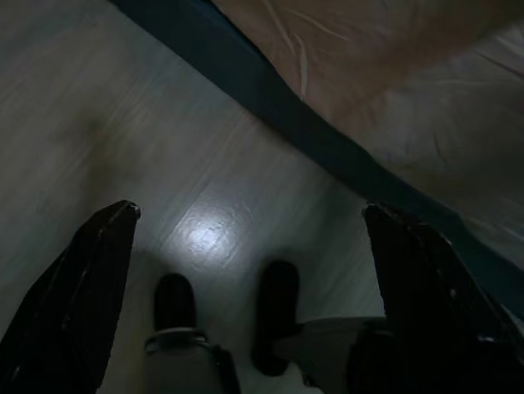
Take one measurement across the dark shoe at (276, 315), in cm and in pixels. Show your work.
Physical span ≈ 18.1 cm
Edge pixels: (270, 375), (282, 261)
Span in pixels = sqrt((282 - 270)^2 + (375 - 261)^2) = 115 px
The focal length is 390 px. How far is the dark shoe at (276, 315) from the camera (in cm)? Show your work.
Depth = focal length * physical span / span in pixels = 390 * 18.1 / 115 = 61.4 cm
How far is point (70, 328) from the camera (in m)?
0.069
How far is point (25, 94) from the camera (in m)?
0.645
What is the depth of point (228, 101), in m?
0.696
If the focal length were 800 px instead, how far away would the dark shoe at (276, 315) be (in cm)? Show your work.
Depth = focal length * physical span / span in pixels = 800 * 18.1 / 115 = 125.9 cm
